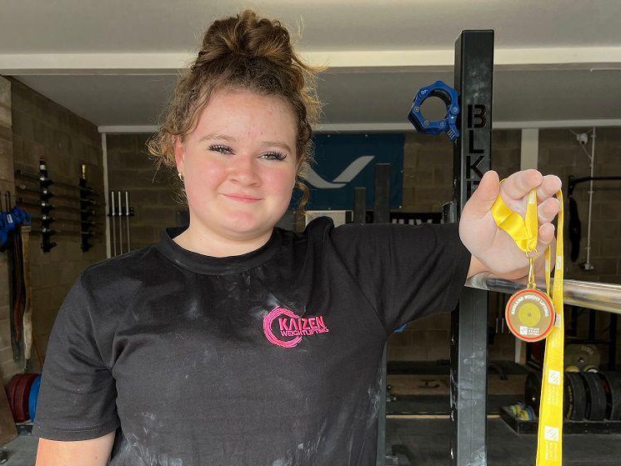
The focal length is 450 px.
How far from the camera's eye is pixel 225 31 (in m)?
0.89

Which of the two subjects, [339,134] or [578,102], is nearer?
[578,102]

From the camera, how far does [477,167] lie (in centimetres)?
116

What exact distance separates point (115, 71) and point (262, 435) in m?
3.40

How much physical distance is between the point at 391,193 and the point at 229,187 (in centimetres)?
500

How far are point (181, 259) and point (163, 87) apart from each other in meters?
3.71

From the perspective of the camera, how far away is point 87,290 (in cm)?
80

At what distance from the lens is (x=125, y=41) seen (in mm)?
3094

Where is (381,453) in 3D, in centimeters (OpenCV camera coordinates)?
(39, 123, 254)

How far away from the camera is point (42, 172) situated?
13.1 ft

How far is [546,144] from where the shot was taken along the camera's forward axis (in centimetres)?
570

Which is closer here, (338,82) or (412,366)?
(338,82)

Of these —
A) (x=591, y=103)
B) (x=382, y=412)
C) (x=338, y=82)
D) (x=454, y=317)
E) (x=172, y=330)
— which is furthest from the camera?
(x=591, y=103)

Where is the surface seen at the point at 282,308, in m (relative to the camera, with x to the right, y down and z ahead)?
(-0.05, 0.14, 0.81)

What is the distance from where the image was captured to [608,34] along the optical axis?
3.15 metres

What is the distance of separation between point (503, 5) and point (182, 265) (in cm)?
267

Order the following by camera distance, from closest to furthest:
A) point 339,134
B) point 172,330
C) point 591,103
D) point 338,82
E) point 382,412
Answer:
point 172,330 < point 382,412 < point 338,82 < point 591,103 < point 339,134

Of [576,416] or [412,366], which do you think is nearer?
[576,416]

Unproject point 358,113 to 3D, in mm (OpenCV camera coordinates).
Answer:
(541, -1344, 5125)

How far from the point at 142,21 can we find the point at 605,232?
5625 millimetres

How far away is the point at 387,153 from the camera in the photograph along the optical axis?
568 centimetres

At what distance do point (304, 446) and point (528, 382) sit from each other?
3.70m

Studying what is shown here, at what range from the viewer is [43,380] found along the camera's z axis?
2.66ft
